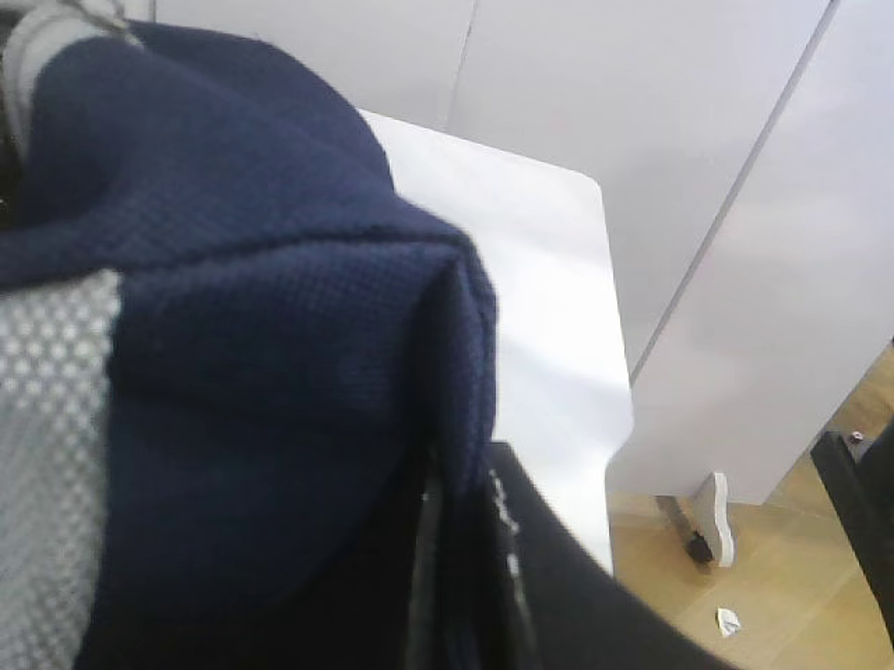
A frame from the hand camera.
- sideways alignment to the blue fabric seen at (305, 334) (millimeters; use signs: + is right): -20
